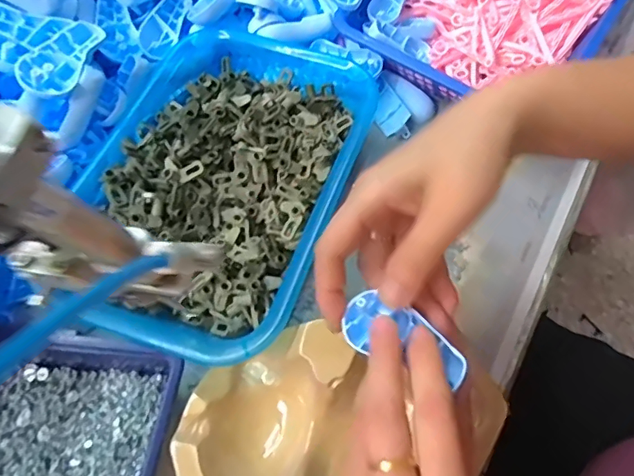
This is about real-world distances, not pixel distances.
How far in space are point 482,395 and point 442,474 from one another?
0.134 meters

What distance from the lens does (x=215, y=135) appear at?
15.03 inches

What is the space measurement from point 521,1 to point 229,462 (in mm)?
438

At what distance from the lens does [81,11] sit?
0.413 m

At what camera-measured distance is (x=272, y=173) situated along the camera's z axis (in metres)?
0.398

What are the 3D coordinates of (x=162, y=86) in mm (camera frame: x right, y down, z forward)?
(-126, -128, 425)

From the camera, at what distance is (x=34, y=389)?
36.9cm

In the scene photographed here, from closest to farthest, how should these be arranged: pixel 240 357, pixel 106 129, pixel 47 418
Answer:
pixel 240 357 → pixel 47 418 → pixel 106 129

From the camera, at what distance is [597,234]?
3.382ft

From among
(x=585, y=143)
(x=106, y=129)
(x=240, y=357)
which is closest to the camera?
(x=585, y=143)

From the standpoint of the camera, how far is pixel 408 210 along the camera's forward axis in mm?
250

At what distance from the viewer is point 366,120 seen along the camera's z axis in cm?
38.1

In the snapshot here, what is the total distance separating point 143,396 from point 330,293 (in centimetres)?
17.1

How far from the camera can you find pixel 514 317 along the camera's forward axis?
36.5 cm

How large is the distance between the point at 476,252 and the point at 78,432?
303 millimetres

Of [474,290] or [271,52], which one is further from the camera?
[271,52]

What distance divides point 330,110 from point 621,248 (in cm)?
95.7

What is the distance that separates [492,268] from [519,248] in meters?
0.029

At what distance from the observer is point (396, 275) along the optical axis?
0.246 m

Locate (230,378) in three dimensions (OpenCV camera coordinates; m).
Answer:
(-0.053, 0.091, 0.347)

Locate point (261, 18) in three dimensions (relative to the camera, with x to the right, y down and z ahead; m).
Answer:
(-0.047, -0.191, 0.419)

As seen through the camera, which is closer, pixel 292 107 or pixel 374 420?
pixel 374 420

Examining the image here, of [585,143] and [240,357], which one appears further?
[240,357]
